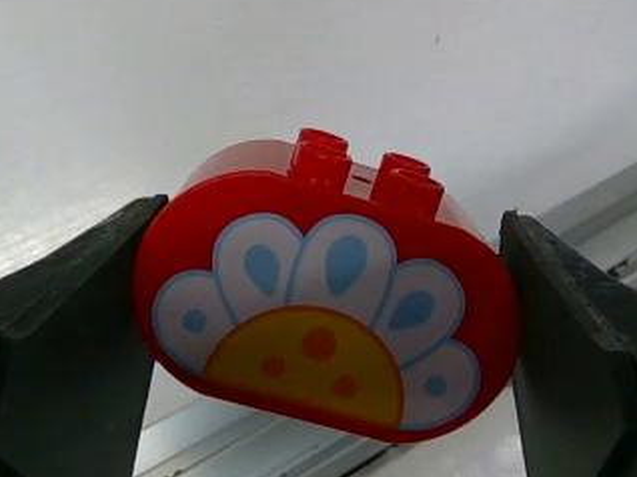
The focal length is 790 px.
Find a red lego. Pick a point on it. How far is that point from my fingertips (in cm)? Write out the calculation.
Where the fingertips would meet: pixel (334, 226), depth ≈ 14.9 cm
Red lego: pixel (315, 285), depth ≈ 12.4 cm
Ahead = object depth − fingertip depth = 12.4 − 14.9 = -2.5 cm
Right of the fingertips ≈ -0.2 cm
Down from the fingertips ≈ 0.7 cm
Straight-line distance = √(ahead² + right² + down²) = √((-2.5)² + (-0.2)² + 0.7²) = 2.6 cm
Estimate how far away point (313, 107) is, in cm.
40.4
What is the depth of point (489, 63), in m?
0.433
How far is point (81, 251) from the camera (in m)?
0.115
